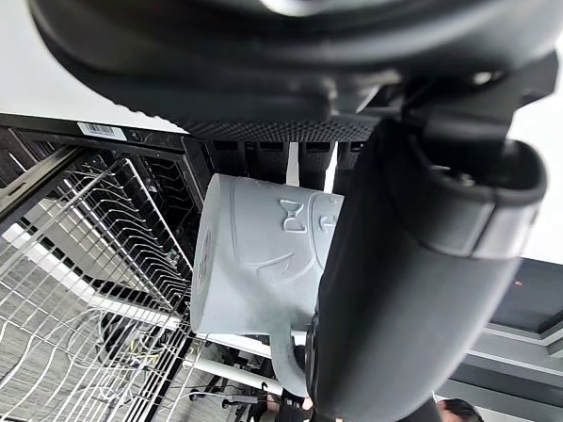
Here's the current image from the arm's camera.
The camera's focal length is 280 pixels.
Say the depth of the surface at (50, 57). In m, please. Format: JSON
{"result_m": 0.259}
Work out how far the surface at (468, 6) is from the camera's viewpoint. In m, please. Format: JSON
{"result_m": 0.038}
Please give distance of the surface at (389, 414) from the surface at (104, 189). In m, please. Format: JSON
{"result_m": 0.433}
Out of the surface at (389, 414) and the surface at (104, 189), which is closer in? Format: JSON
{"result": "surface at (389, 414)"}
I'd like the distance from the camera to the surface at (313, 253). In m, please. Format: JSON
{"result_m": 0.112}
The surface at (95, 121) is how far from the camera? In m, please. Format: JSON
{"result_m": 0.309}
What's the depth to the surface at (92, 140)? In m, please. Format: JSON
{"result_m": 0.333}
